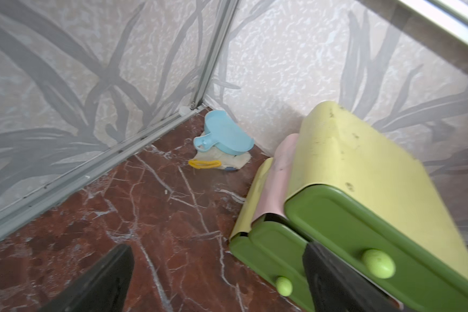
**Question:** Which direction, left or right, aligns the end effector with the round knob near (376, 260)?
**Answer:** right

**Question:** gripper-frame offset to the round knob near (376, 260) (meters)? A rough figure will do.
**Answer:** 0.15 m right, 0.08 m down, 0.05 m forward

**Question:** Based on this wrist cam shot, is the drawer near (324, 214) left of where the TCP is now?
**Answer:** no

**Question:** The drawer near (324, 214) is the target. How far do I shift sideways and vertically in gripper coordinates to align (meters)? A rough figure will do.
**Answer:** 0.11 m right, 0.05 m down

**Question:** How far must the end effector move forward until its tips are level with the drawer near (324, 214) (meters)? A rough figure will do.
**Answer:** about 0.08 m

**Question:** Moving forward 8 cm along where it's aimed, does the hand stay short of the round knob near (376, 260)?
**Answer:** no

